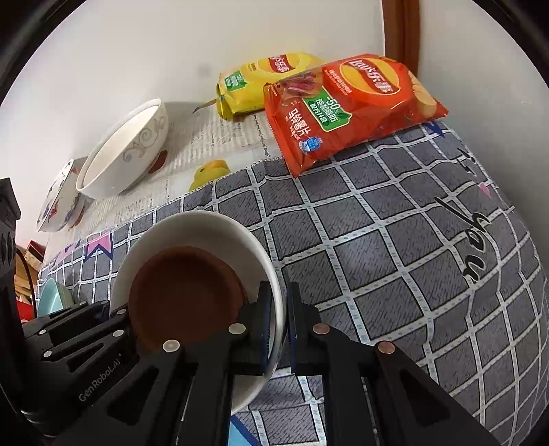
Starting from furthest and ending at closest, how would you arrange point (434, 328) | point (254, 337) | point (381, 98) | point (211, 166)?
point (211, 166) → point (381, 98) → point (434, 328) → point (254, 337)

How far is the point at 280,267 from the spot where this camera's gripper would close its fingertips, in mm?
28

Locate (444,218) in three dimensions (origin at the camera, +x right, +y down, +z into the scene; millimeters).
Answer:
(135, -13, 133)

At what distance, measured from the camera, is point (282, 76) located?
229mm

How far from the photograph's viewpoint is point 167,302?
109 mm

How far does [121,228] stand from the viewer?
0.219m

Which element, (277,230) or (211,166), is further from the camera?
(211,166)

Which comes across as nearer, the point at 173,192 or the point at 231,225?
the point at 231,225

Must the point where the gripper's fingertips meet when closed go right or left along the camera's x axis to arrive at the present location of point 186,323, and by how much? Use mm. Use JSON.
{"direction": "left", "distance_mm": 55}

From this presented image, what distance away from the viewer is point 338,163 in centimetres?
19.1

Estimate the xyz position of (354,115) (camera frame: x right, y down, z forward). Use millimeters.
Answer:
(65, -102, 155)

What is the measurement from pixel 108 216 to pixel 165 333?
0.816 ft

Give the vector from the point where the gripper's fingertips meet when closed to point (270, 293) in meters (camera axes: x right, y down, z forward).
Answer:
(-0.005, -0.008, -0.030)

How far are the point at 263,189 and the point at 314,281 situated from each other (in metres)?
0.094

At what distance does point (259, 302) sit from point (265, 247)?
0.246 ft

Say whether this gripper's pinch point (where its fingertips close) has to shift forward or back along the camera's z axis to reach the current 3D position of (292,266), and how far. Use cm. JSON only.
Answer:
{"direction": "forward", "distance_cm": 2.3}

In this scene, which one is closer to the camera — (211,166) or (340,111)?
(340,111)

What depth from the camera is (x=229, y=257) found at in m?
0.127

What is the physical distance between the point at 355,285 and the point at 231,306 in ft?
0.269

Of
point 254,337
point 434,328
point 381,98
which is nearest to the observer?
point 254,337

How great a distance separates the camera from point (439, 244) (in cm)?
12.3

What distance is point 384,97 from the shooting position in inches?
5.97

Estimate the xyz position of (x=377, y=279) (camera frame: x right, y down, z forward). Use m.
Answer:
(0.067, 0.031, 0.131)

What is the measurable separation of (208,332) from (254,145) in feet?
0.646

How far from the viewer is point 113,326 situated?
0.280 feet

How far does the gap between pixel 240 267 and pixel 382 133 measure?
7.06 inches

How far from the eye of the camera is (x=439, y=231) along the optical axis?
12.9cm
